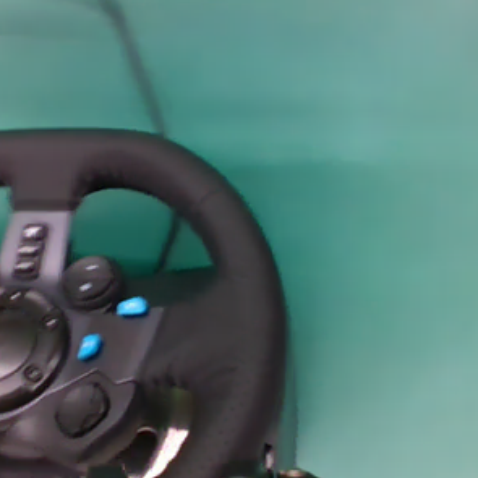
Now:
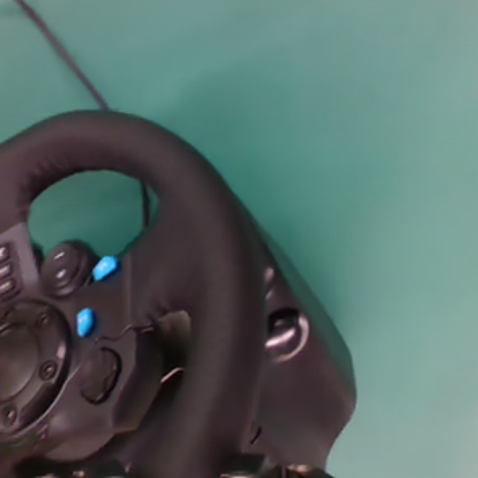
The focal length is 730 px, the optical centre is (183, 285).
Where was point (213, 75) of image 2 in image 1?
[260, 160]
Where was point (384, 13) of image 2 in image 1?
[449, 173]
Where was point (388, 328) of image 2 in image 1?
[325, 458]
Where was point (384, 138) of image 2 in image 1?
[397, 288]
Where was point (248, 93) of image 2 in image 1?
[287, 191]
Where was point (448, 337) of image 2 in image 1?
out of view
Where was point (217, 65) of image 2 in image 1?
[269, 153]
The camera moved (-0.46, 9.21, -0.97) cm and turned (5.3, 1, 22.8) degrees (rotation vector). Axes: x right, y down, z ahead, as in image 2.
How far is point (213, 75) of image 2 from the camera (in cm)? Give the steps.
Same point in image 1: (260, 160)
Lens distortion: small
Corrected for the turn = (260, 160) rotated by (-5.3, -1, -22.8) degrees = (206, 210)
Shift in y = 210 - 75 = 135 px
Pixels from centre = 210 - 285 = -75 px
Depth = (focal length · move down - pixels from centre · move ahead) / shift = (730 · 9.21 - (-75) · (-0.97)) / 135 = (6723.3 - 72.75) / 135 = 6650.55 / 135 = 49.3 cm
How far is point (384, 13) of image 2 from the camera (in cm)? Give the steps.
Same point in image 1: (449, 173)
Lens distortion: small
Corrected for the turn = (449, 173) rotated by (-5.3, -1, -22.8) degrees = (381, 151)
Shift in y = 151 - 13 = 138 px
Pixels from centre = 151 - 285 = -134 px
Depth = (focal length · move down - pixels from centre · move ahead) / shift = (730 · 9.21 - (-134) · (-0.97)) / 138 = (6723.3 - 129.98) / 138 = 6593.32 / 138 = 47.8 cm
